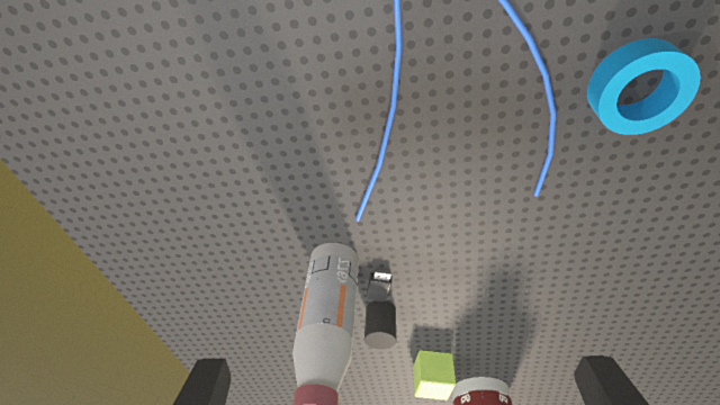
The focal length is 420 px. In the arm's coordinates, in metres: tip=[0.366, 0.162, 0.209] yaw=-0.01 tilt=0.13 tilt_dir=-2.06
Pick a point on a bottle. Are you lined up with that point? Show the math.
Bottle: at (325, 324)
Going straight down, the gripper lands at: (396, 64)
Error right in the image ≈ -0.044 m
Error up in the image ≈ -0.160 m
Image right, in the arm's axes = (cos(yaw), sin(yaw)) = (cos(-0.01), sin(-0.01)) = (1.000, -0.010)
Image up, in the arm's axes = (-sin(yaw), cos(yaw)) = (0.010, 1.000)
Move = error right × image right + error up × image up = -0.044 × (1.000, -0.010) + (-0.160) × (0.010, 1.000) = (-0.046, -0.160) m
Target = tip + move = (0.366, 0.162) + (-0.046, -0.160) = (0.320, 0.002) m
Distance to move = √((-0.046)² + (-0.160)²) = 0.166 m
Lined up (within 0.02 m)? 0.166 ≥ 0.02, so no
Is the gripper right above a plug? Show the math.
Plug: at (379, 285)
Going straight down, the gripper lands at: (396, 64)
Error right in the image ≈ -0.006 m
Error up in the image ≈ -0.203 m
Image right, in the arm's axes = (cos(yaw), sin(yaw)) = (cos(-0.01), sin(-0.01)) = (1.000, -0.010)
Image up, in the arm's axes = (-sin(yaw), cos(yaw)) = (0.010, 1.000)
Move = error right × image right + error up × image up = -0.006 × (1.000, -0.010) + (-0.203) × (0.010, 1.000) = (-0.008, -0.203) m
Target = tip + move = (0.366, 0.162) + (-0.008, -0.203) = (0.358, -0.041) m
Distance to move = √((-0.008)² + (-0.203)²) = 0.203 m
Lined up (within 0.02 m)? 0.203 ≥ 0.02, so no
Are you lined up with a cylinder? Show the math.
Cylinder: at (380, 324)
Going straight down, the gripper lands at: (396, 64)
Error right in the image ≈ -0.005 m
Error up in the image ≈ -0.239 m
Image right, in the arm's axes = (cos(yaw), sin(yaw)) = (cos(-0.01), sin(-0.01)) = (1.000, -0.010)
Image up, in the arm's axes = (-sin(yaw), cos(yaw)) = (0.010, 1.000)
Move = error right × image right + error up × image up = -0.005 × (1.000, -0.010) + (-0.239) × (0.010, 1.000) = (-0.007, -0.239) m
Target = tip + move = (0.366, 0.162) + (-0.007, -0.239) = (0.359, -0.077) m
Distance to move = √((-0.007)² + (-0.239)²) = 0.239 m
Lined up (within 0.02 m)? 0.239 ≥ 0.02, so no
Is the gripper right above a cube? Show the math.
Cube: at (433, 375)
Going straight down, the gripper lands at: (396, 64)
Error right in the image ≈ 0.053 m
Error up in the image ≈ -0.330 m
Image right, in the arm's axes = (cos(yaw), sin(yaw)) = (cos(-0.01), sin(-0.01)) = (1.000, -0.010)
Image up, in the arm's axes = (-sin(yaw), cos(yaw)) = (0.010, 1.000)
Move = error right × image right + error up × image up = 0.053 × (1.000, -0.010) + (-0.330) × (0.010, 1.000) = (0.050, -0.331) m
Target = tip + move = (0.366, 0.162) + (0.050, -0.331) = (0.416, -0.169) m
Distance to move = √(0.050² + (-0.331)²) = 0.335 m
Lined up (within 0.02 m)? 0.335 ≥ 0.02, so no
